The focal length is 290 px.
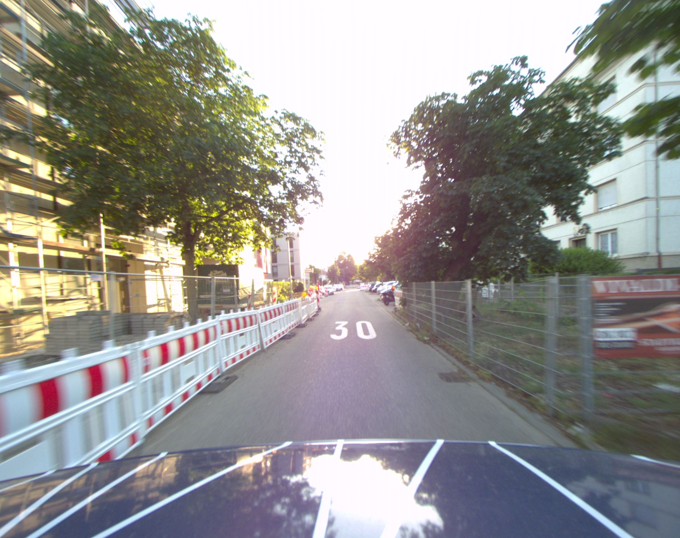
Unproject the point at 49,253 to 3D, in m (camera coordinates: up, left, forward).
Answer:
(0.52, 10.48, 10.74)

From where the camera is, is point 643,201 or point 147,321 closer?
point 147,321

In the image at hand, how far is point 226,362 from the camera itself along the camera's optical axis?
5.27 m

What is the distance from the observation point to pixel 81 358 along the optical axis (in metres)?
6.75

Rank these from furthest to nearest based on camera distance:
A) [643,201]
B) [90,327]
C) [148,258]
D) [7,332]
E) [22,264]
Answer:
[643,201], [148,258], [22,264], [7,332], [90,327]

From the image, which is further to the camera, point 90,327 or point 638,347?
point 90,327

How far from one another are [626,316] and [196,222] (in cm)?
1218

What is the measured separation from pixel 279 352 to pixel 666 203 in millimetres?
21565

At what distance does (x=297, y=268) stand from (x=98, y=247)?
156 ft

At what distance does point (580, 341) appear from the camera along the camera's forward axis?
2.96 meters

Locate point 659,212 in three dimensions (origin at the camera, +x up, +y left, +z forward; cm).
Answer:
(298, -1704, 1594)

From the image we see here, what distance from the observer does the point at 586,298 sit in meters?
2.96

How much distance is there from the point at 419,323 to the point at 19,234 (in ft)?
40.6

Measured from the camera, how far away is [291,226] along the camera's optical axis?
12351 millimetres

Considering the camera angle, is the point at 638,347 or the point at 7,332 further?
the point at 7,332

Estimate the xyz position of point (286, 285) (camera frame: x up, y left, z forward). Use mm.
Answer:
(-2257, 7074, 39191)

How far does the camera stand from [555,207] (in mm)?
7453

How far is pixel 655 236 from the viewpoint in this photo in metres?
16.0

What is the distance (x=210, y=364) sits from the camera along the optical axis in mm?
4757

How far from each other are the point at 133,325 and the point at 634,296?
10186 millimetres

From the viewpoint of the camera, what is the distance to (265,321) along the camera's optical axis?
25.5ft

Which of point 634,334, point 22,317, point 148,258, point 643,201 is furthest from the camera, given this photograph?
point 643,201

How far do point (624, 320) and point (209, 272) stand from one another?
13.5m
